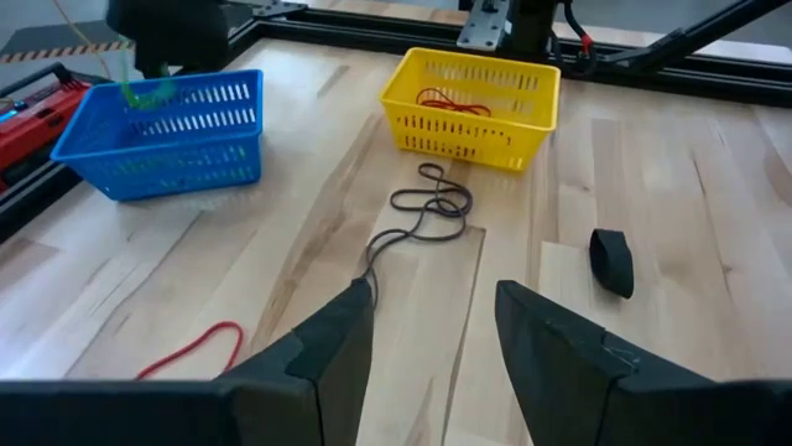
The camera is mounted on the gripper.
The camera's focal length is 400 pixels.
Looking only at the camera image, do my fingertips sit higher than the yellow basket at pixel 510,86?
no

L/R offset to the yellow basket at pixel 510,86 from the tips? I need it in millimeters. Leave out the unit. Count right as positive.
100

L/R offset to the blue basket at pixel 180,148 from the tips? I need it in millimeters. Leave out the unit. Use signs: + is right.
-178

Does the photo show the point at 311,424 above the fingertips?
no

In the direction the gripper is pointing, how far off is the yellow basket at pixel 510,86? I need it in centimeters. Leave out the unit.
33.1

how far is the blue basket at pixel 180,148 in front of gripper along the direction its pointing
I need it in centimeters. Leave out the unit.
20.8

